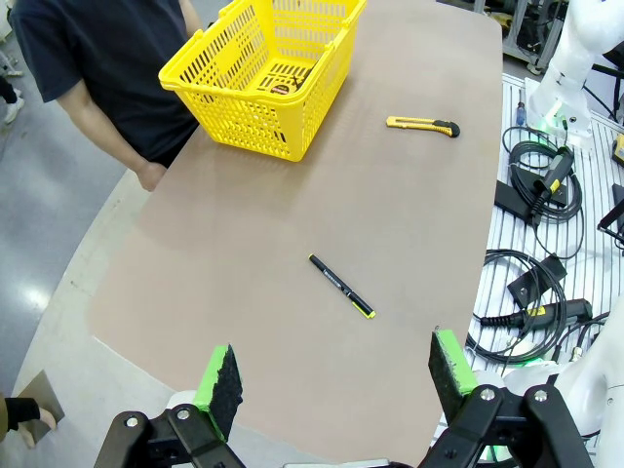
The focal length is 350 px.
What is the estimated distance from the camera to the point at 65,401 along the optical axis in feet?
4.116

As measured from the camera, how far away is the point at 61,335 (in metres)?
1.403

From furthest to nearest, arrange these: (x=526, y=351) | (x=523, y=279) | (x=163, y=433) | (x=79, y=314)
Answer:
(x=79, y=314) → (x=523, y=279) → (x=526, y=351) → (x=163, y=433)

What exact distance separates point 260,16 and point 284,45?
93 millimetres

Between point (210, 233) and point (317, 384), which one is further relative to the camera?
point (210, 233)

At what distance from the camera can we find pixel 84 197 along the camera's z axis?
1.816 m

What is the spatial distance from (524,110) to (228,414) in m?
1.033

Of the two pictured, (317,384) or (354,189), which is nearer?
(317,384)

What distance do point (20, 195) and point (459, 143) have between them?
268.9cm

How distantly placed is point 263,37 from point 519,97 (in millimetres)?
744

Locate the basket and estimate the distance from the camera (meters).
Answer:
(245,97), 0.455 meters

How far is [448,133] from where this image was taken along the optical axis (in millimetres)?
624

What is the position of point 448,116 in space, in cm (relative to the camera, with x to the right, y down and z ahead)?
(28.1, -24.5, 65.4)

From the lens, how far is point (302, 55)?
2.380ft

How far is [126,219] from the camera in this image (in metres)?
1.660

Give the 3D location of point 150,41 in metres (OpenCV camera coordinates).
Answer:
(-0.344, -0.419, 0.622)

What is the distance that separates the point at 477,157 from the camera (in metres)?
0.606

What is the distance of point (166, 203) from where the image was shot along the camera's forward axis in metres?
0.611
